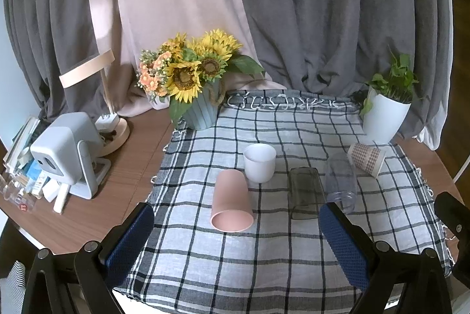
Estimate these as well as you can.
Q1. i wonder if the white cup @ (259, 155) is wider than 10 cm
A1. Nope.

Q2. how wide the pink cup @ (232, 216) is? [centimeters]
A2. About 6.4 cm.

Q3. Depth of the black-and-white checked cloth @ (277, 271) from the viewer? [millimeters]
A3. About 287 mm.

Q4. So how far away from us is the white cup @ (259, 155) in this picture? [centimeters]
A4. About 42.7 cm.

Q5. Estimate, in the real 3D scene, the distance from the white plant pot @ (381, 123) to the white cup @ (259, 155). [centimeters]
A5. About 37.5 cm.

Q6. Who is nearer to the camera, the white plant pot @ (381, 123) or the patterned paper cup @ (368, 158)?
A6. The patterned paper cup.

